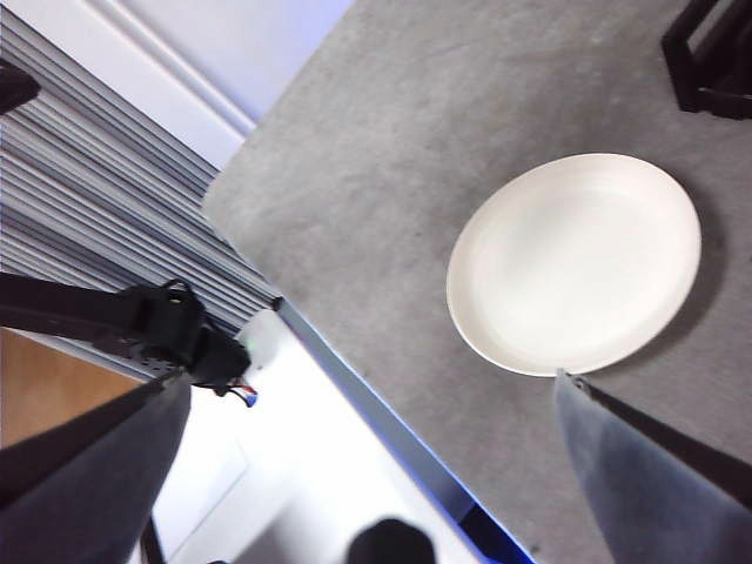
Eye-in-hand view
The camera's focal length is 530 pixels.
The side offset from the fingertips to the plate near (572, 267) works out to 16 centimetres to the right.
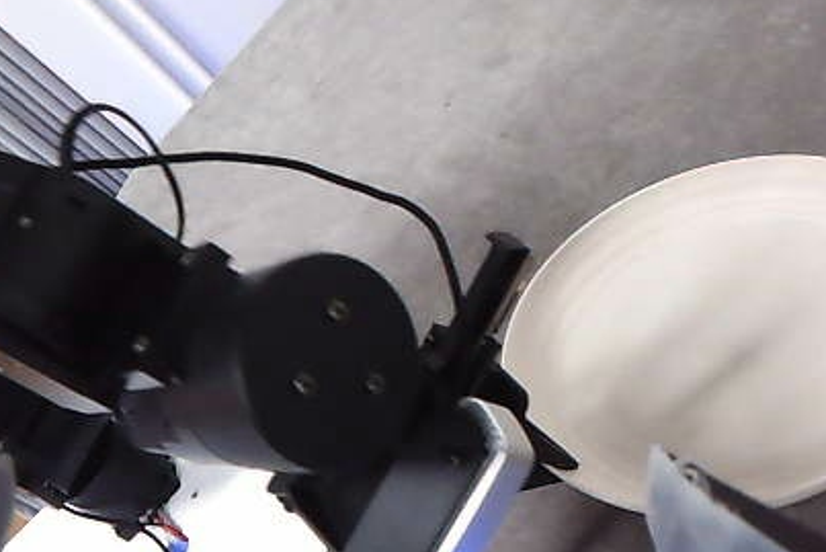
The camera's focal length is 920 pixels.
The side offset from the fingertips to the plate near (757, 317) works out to 19 centimetres to the right.
